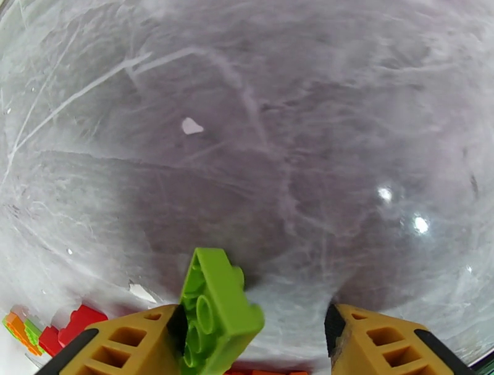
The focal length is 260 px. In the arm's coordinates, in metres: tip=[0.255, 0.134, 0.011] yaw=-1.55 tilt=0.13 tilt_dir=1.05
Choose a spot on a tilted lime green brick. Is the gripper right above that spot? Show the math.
Tilted lime green brick: at (217, 308)
Where the gripper would land: (260, 309)
Offset right in the picture ≈ -0.009 m
Offset up in the picture ≈ 0.024 m
Picture right, in the arm's axes = (cos(yaw), sin(yaw)) = (cos(-1.55), sin(-1.55)) = (0.021, -1.000)
Picture up, in the arm's axes = (-sin(yaw), cos(yaw)) = (1.000, 0.021)
Move = offset right · picture right + offset up · picture up = -0.009 · (0.021, -1.000) + 0.024 · (1.000, 0.021) = (0.024, 0.010) m
Goal = tip + move = (0.255, 0.134) + (0.024, 0.010) = (0.279, 0.144) m
Length of the move = √(0.024² + 0.010²) = 0.026 m
Lined up (within 0.02 m)? 0.026 ≥ 0.02, so no
